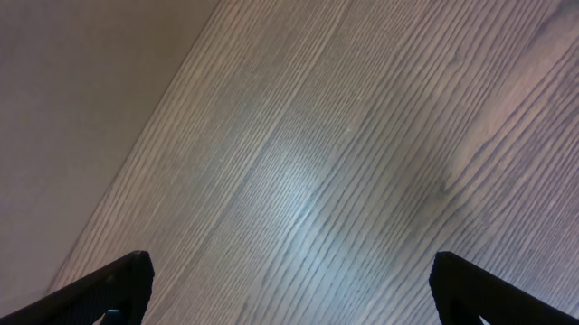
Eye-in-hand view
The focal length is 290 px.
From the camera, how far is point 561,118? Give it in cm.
31.5 centimeters.
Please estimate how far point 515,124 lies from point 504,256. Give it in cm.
14.6 centimeters.
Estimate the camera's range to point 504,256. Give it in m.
0.313 meters.
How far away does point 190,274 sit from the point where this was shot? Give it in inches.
15.1 inches.
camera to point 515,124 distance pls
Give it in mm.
323 millimeters.
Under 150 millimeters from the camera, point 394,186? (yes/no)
No.
